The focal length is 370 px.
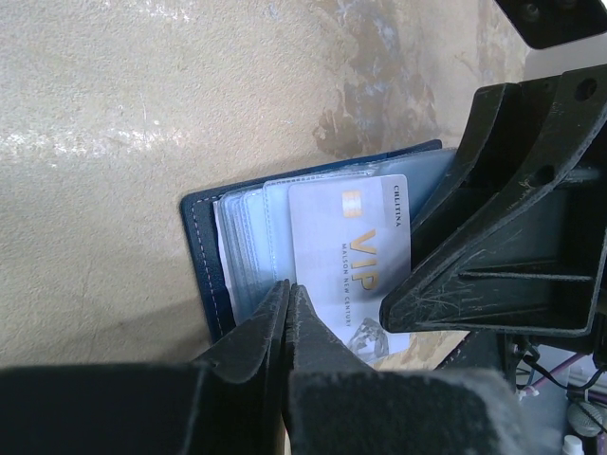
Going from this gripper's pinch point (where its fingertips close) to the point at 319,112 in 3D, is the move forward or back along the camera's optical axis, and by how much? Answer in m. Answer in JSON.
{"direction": "forward", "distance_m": 0.029}

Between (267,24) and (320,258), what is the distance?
0.099 metres

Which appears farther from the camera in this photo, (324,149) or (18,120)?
(324,149)

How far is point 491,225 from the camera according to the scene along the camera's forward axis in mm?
133

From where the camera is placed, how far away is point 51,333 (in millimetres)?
105

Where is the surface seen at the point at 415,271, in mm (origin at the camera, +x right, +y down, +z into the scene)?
(41, 16, 143)

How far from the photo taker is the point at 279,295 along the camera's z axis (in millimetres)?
126

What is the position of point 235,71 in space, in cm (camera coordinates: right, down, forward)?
(-2.9, -6.2, 14.3)

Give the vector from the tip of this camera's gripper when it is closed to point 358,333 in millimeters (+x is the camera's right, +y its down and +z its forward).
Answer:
(30, 21, 15)

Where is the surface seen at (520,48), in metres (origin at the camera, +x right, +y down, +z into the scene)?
(0.221, -0.190, 0.383)

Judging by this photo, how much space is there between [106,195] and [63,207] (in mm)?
12

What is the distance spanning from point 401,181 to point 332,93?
0.206ft

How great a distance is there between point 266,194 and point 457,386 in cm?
11.6

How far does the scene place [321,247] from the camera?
5.89 inches

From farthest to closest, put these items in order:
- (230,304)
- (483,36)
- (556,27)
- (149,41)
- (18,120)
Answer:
1. (483,36)
2. (556,27)
3. (230,304)
4. (149,41)
5. (18,120)

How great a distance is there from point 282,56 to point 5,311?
0.440ft

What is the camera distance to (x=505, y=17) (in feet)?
1.131

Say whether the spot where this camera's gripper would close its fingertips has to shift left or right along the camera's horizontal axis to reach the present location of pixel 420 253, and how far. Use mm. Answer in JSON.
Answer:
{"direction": "right", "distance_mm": 57}

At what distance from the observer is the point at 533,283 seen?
148 millimetres

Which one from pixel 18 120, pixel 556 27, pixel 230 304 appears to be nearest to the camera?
pixel 18 120

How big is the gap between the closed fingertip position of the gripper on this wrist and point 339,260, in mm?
24

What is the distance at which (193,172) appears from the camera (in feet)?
0.439

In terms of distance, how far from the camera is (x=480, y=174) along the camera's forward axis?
0.541 ft

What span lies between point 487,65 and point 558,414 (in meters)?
0.617

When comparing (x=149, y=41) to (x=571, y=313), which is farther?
(x=571, y=313)

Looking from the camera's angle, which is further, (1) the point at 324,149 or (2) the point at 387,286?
(1) the point at 324,149

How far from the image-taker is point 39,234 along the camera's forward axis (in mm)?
102
